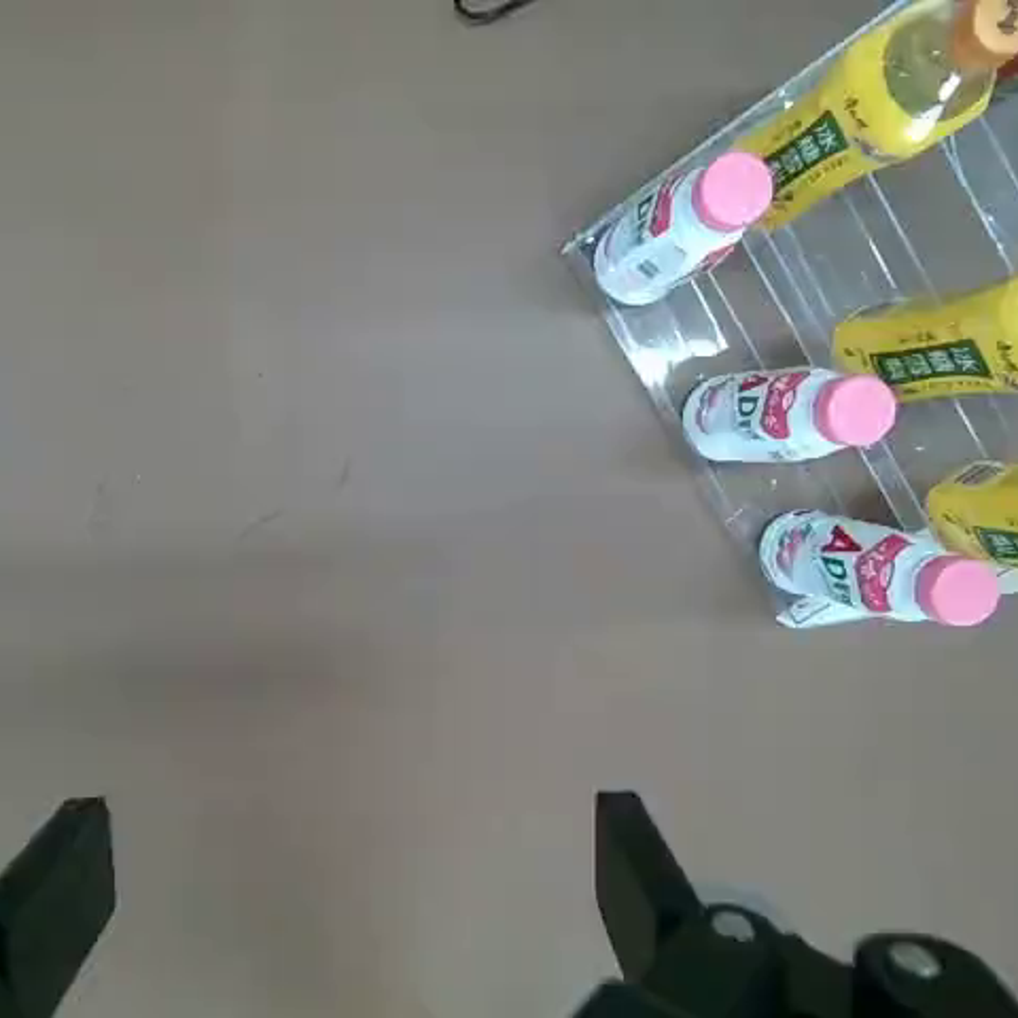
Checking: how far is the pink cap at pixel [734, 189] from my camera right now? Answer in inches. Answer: 17in from the camera.
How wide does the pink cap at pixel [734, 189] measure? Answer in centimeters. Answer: Maybe 4cm.
